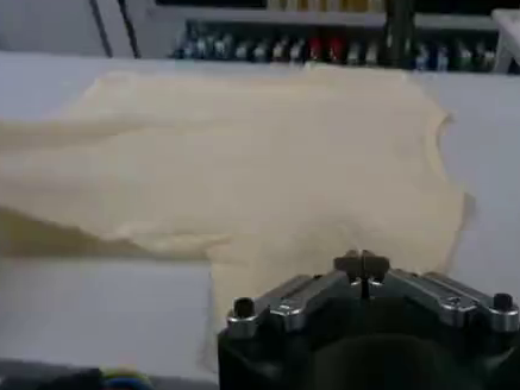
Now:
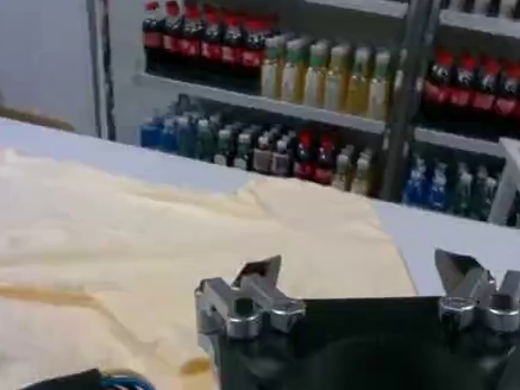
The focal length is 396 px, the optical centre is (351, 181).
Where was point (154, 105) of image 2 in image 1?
[170, 36]
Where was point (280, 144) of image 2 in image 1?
[292, 53]
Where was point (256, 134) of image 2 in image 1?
[269, 47]
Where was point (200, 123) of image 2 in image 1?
[216, 45]
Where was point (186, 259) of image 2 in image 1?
[278, 120]
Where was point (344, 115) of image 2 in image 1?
[347, 15]
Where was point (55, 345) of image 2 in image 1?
[230, 165]
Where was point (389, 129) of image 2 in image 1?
[391, 20]
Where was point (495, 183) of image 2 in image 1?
[493, 56]
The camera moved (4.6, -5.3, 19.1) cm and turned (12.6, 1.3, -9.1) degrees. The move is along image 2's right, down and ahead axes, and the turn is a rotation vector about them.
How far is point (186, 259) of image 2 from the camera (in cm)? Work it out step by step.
Same point in image 1: (278, 120)
Lens distortion: small
Corrected for the turn = (278, 120) rotated by (-12.6, -1.3, 9.1) degrees = (273, 196)
Parallax in x = 273 - 186 = 87 px
Pixels from centre = 273 - 351 = -78 px
Depth = (focal length · move right - pixels from centre · move ahead) / parallax = (396 · 4.6 - (-78) · 19.1) / 87 = (1821.6 - (-1489.8)) / 87 = 3311.4 / 87 = 38.1 cm
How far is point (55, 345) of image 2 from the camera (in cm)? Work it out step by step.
Same point in image 1: (230, 165)
Lens distortion: small
Corrected for the turn = (230, 165) rotated by (-12.6, -1.3, 9.1) degrees = (216, 232)
Parallax in x = 216 - 55 = 161 px
Pixels from centre = 216 - 351 = -135 px
Depth = (focal length · move right - pixels from centre · move ahead) / parallax = (396 · 4.6 - (-135) · 19.1) / 161 = (1821.6 - (-2578.5)) / 161 = 4400.1 / 161 = 27.3 cm
